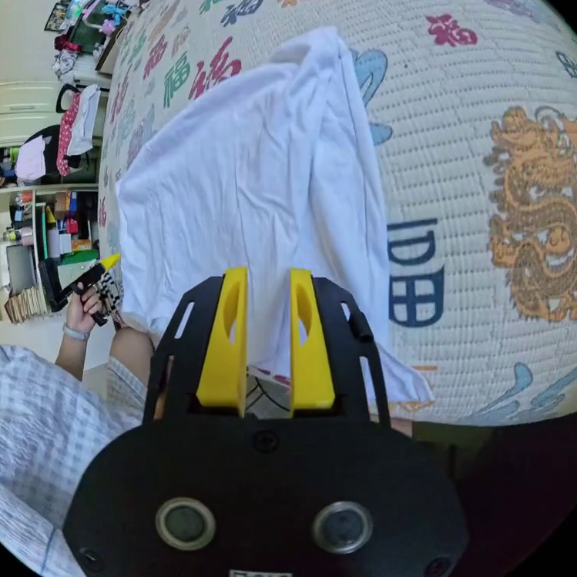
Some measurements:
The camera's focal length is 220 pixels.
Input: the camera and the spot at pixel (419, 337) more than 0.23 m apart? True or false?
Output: False
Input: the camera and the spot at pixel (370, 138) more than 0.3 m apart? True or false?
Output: False
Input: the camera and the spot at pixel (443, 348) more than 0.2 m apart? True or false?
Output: False
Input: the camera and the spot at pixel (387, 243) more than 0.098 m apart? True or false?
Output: True
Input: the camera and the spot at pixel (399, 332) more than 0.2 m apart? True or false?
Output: False
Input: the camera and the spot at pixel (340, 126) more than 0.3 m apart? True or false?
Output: False
